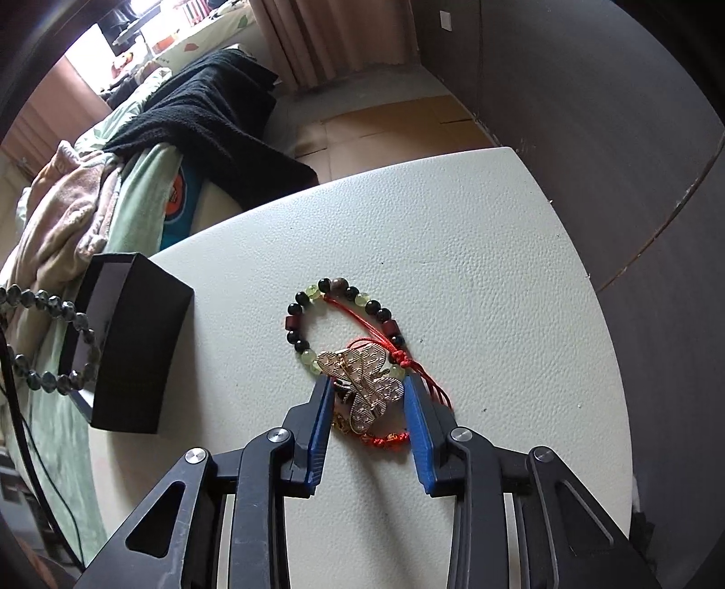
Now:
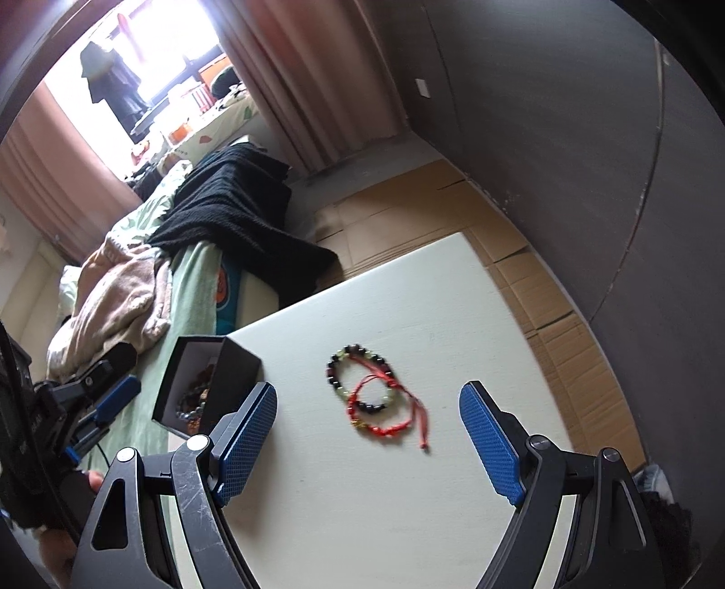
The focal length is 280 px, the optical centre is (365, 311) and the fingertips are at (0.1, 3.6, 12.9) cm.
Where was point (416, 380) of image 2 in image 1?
[441, 356]
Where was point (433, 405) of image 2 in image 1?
[466, 405]
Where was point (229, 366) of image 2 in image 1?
[139, 299]
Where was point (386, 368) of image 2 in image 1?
[392, 329]
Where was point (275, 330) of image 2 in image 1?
[220, 245]
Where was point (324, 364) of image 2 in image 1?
[284, 305]
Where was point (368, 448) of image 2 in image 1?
[347, 459]
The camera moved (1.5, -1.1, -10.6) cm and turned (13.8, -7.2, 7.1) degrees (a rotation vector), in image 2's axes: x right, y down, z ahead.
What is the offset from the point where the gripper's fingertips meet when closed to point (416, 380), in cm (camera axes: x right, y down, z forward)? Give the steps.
Same point in image 1: (441, 356)
Lens distortion: small
Without the rotation = (441, 356) rotated by (-13.8, 7.2, -7.1) degrees = (497, 420)
Shift in x = 497 - 416 = 81 px
Pixels from centre = 497 - 365 = 132 px
Depth = (focal length * move right - pixels from centre * move ahead) / shift = (280 * 1.5 - 132 * (-10.6)) / 81 = (420 - (-1399.2)) / 81 = 1819.2 / 81 = 22.5 cm
Right of the camera ~ 4.2 cm
Down from the camera ~ 5.7 cm
From the fingertips = (right, down, depth) - fingertips = (4.2, 5.7, 22.5) - (0.1, 3.6, 12.9) = (4.1, 2.1, 9.6) cm
Would the fingertips close on that exact spot? no
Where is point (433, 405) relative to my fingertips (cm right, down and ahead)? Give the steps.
Same point in image 1: (466, 405)
Lens distortion: small
Without the rotation = (466, 405) rotated by (-13.8, 7.2, -7.1) degrees = (541, 479)
Shift in x = 541 - 433 = 108 px
Pixels from centre = 541 - 365 = 176 px
Depth = (focal length * move right - pixels from centre * move ahead) / shift = (280 * 1.5 - 176 * (-10.6)) / 108 = (420 - (-1865.6)) / 108 = 2285.6 / 108 = 21.2 cm
Right of the camera ~ 5.4 cm
Down from the camera ~ 7.6 cm
From the fingertips = (right, down, depth) - fingertips = (5.4, 7.6, 21.2) - (0.1, 3.6, 12.9) = (5.3, 4.0, 8.3) cm
Would the fingertips close on that exact spot? no
